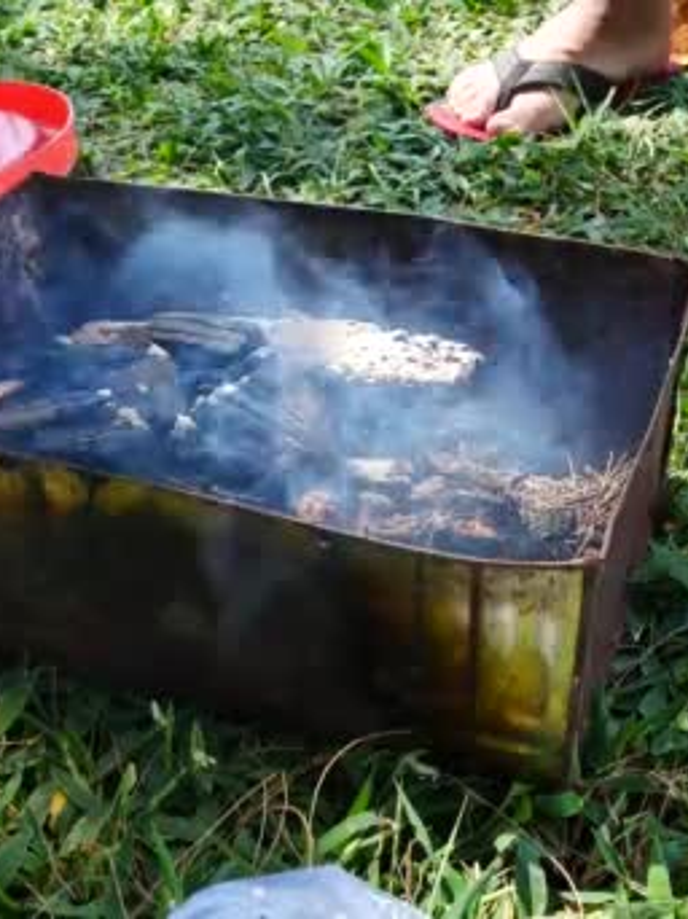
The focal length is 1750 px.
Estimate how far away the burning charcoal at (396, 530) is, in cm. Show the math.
Edges: (362, 522), (424, 532)
Actual span: about 3.3 cm
Span in pixels = sqrt((424 - 362)^2 + (532 - 522)^2) = 63 px
Depth = focal length * actual span / span in pixels = 1750 * 3.3 / 63 = 91.7 cm
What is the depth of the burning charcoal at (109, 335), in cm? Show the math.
Edges: (67, 336), (152, 338)
Actual span: about 5.2 cm
Span in pixels = sqrt((152 - 67)^2 + (338 - 336)^2) = 85 px
Depth = focal length * actual span / span in pixels = 1750 * 5.2 / 85 = 107.1 cm
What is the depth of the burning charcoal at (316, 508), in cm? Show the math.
Edges: (292, 506), (340, 506)
Actual span: about 2.6 cm
Span in pixels = 340 - 292 = 48 px
Depth = focal length * actual span / span in pixels = 1750 * 2.6 / 48 = 94.8 cm
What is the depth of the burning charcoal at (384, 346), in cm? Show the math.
Edges: (259, 324), (482, 361)
Actual span: about 13.6 cm
Span in pixels = sqrt((482 - 259)^2 + (361 - 324)^2) = 226 px
Depth = focal length * actual span / span in pixels = 1750 * 13.6 / 226 = 105.3 cm
